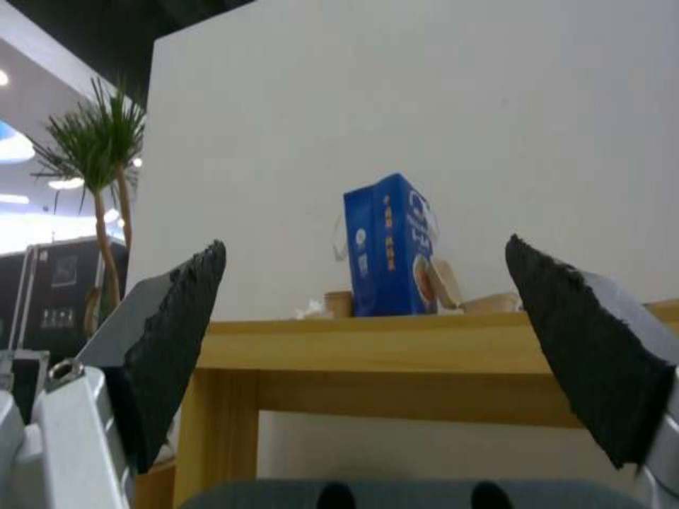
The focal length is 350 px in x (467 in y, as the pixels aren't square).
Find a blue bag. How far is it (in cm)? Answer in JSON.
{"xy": [385, 213], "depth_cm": 98.3}
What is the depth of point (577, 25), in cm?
129.6
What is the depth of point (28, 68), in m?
3.97
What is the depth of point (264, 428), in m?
1.43
